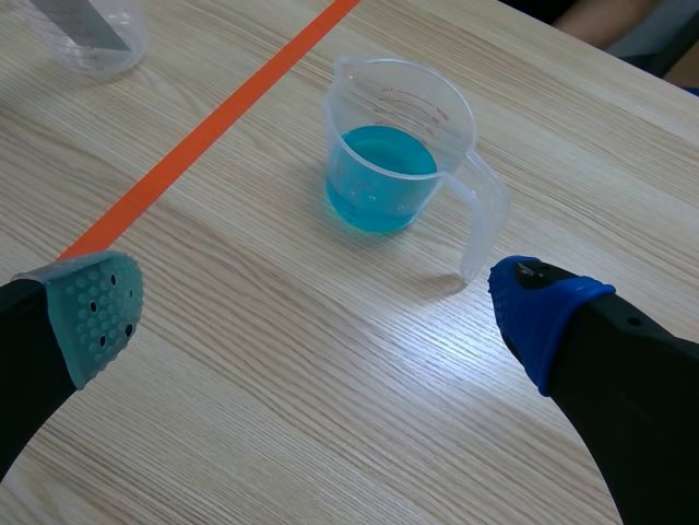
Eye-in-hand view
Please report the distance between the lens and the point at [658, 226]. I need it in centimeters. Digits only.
35.8
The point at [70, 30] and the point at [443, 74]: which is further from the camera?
point at [443, 74]
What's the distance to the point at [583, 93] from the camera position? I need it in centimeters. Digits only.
41.8
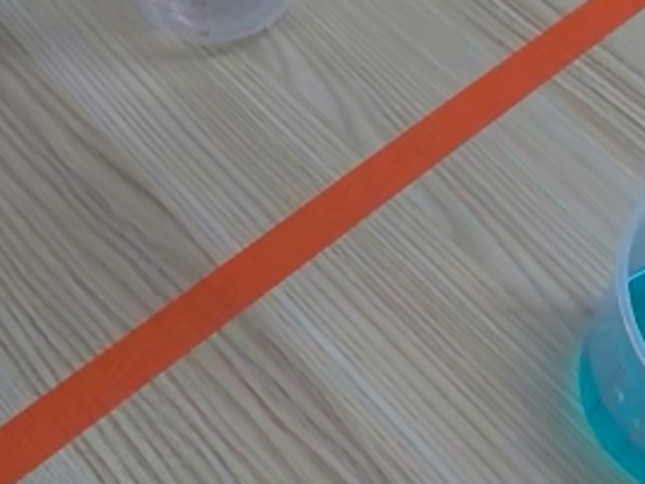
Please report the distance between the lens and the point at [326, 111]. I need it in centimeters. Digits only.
39.6
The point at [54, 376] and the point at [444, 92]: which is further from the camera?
point at [444, 92]
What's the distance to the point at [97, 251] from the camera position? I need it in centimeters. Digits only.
36.4
